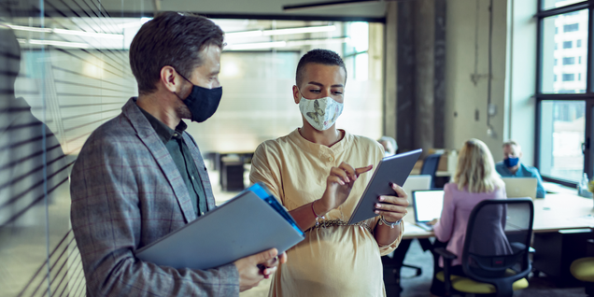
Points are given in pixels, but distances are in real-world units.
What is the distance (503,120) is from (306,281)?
508cm

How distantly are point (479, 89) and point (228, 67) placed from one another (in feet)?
11.7

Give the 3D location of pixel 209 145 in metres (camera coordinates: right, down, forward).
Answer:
(-1.31, -0.05, 6.86)

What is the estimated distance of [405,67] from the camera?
7552 millimetres

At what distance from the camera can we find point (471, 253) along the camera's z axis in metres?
2.88

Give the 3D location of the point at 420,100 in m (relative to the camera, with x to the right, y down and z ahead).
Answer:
(2.02, -0.79, 7.50)

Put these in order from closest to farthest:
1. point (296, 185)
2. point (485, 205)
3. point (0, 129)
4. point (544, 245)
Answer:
point (0, 129)
point (296, 185)
point (485, 205)
point (544, 245)

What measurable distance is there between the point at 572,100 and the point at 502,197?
269 cm

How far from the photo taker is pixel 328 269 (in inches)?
53.8

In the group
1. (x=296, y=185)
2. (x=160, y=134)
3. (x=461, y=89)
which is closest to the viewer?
(x=160, y=134)

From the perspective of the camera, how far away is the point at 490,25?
19.4 feet

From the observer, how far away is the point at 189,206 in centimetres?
102

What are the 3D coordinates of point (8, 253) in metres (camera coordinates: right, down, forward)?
(-0.52, 0.19, 0.81)

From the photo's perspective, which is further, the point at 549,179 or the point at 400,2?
the point at 400,2

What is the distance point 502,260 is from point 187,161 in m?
2.44

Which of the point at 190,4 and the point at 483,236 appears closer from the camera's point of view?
the point at 483,236

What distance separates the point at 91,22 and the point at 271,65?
5483mm

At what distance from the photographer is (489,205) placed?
2.82 metres

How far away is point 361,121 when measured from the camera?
7727 millimetres

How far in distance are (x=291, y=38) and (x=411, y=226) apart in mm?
4531

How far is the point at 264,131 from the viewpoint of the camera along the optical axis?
23.5 ft

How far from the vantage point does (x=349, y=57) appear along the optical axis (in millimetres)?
7485

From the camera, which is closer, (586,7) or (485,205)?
(485,205)
